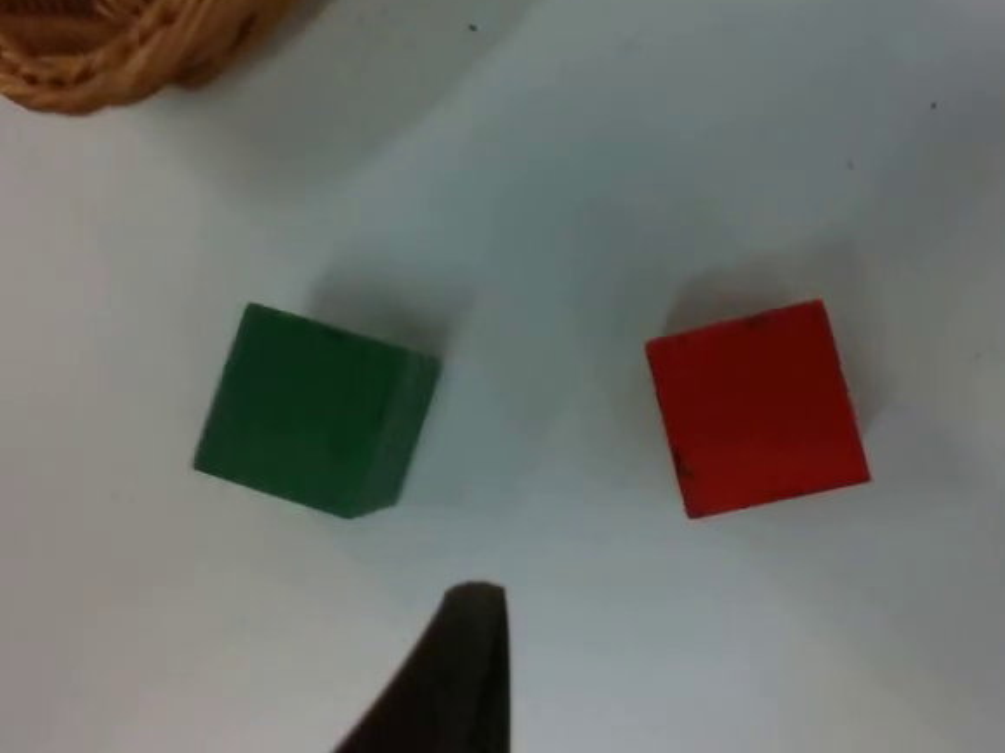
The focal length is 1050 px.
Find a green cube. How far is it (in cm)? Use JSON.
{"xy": [318, 406], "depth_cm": 29.3}
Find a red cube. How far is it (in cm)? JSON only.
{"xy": [750, 389], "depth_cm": 27.8}
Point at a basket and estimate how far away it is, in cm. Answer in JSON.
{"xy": [122, 11], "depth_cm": 34.8}
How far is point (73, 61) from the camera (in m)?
0.290
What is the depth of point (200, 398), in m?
0.347
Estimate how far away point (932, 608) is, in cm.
31.5
